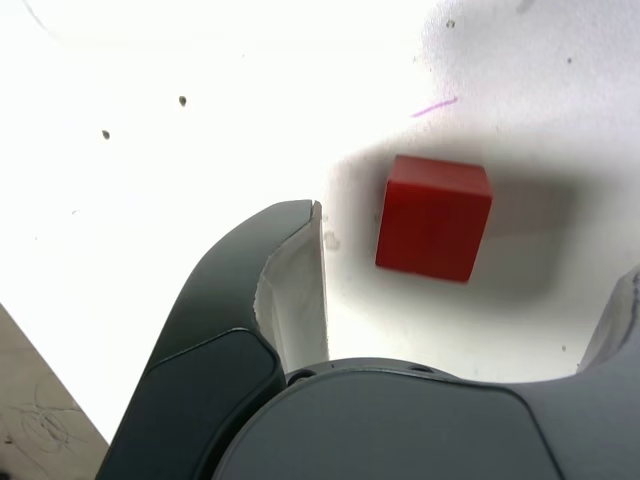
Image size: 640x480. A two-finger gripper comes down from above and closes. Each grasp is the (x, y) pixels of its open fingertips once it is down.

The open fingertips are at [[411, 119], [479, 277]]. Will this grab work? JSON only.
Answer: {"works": true}

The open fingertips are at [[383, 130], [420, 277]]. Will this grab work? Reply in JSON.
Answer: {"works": true}

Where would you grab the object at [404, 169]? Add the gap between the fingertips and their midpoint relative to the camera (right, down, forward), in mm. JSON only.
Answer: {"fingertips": [[364, 197], [499, 220]], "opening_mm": 63, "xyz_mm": [54, -15, 185]}

